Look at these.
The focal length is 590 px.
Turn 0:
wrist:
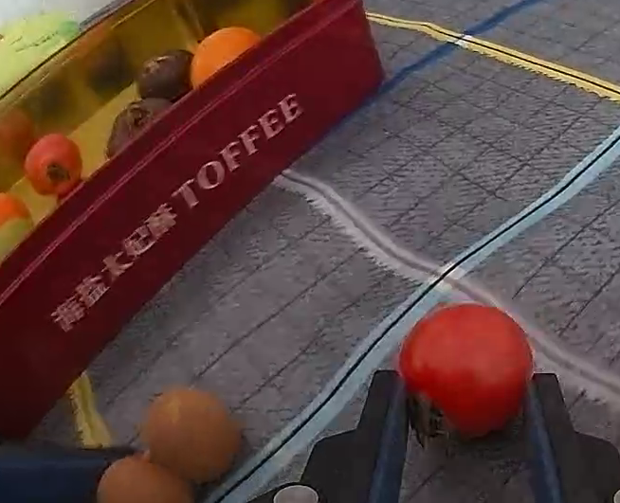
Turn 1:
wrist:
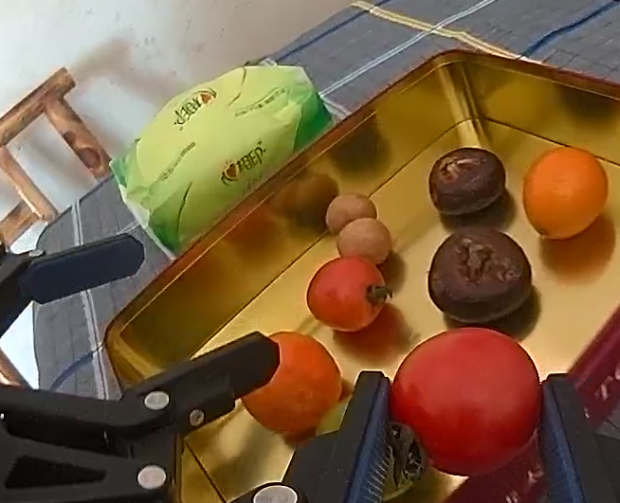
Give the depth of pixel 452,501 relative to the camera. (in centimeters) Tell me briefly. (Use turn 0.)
Roughly 12.3 cm from the viewpoint.

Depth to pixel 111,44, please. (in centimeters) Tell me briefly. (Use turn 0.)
About 33.0 cm.

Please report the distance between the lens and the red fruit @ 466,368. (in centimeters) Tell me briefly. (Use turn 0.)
12.2 cm, roughly.

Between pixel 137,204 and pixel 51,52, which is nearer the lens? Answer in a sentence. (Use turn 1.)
Pretty sure it's pixel 137,204.

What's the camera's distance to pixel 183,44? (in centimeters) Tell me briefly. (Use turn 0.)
36.1 cm.

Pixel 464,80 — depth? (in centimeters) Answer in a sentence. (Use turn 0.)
I'd say 23.5 cm.

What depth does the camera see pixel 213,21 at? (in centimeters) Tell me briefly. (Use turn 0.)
About 34.2 cm.

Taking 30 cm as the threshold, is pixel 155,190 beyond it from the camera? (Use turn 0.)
nope

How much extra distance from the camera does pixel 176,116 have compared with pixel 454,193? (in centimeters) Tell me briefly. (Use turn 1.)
by 8.5 cm

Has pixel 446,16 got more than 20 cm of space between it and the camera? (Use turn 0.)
yep

